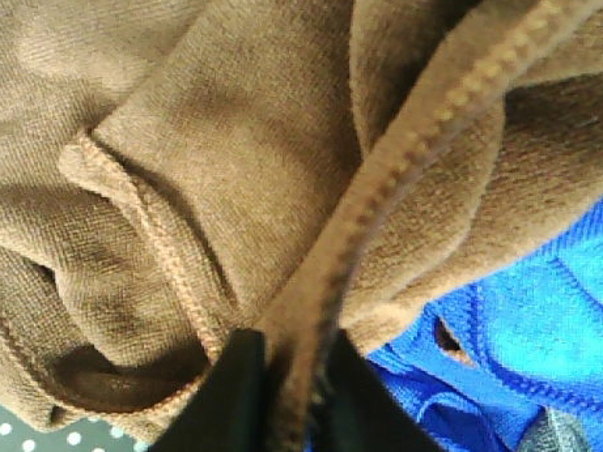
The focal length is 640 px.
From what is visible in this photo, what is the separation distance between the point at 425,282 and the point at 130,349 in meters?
0.091

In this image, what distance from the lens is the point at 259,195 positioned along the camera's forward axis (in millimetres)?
168

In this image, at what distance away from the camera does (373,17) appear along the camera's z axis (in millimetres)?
117

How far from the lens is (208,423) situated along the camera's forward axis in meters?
0.085

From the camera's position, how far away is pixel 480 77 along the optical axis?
90mm

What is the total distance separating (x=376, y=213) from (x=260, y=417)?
1.32 inches

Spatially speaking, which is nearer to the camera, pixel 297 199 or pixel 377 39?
pixel 377 39

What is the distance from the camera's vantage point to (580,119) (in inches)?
5.13

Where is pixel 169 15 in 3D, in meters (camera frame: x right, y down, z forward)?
(-0.034, -0.054, 0.162)

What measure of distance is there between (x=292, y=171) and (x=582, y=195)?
0.067 m

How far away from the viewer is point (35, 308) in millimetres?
187

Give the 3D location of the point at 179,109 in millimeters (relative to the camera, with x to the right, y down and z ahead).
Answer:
(-31, -30, 165)

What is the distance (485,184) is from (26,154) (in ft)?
0.419

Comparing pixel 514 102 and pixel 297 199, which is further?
pixel 297 199

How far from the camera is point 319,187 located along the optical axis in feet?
0.533

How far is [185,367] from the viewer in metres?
0.191

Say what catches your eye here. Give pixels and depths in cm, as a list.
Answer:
- towel [262,118]: 15.9 cm
- blue cloth [601,354]: 17.1 cm

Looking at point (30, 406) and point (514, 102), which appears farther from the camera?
point (30, 406)
